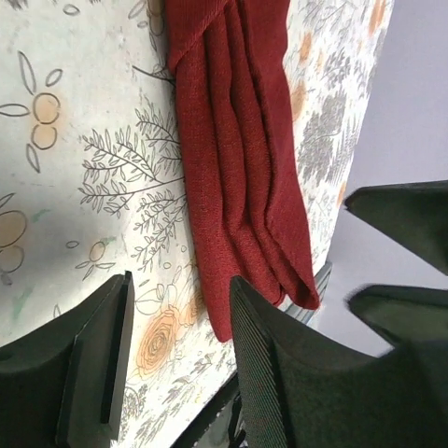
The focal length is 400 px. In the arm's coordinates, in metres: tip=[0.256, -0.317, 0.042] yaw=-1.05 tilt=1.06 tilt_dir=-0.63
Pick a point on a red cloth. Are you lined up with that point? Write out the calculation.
Red cloth: pixel (227, 33)
Where the gripper would land if it went straight down: (113, 254)
Error right in the picture ≈ 0.055 m
Error up in the picture ≈ 0.079 m
Picture right, in the arm's axes = (cos(yaw), sin(yaw)) = (cos(-1.05), sin(-1.05)) = (0.498, -0.867)
Picture up, in the arm's axes = (-sin(yaw), cos(yaw)) = (0.867, 0.498)
Move = error right * picture right + error up * picture up = 0.055 * (0.498, -0.867) + 0.079 * (0.867, 0.498) = (0.096, -0.008) m
Target = tip + move = (0.256, -0.317) + (0.096, -0.008) = (0.352, -0.325) m
Length of the move = sqrt(0.096^2 + (-0.008)^2) = 0.096 m
Lined up (within 0.02 m)? 0.096 >= 0.02, so no
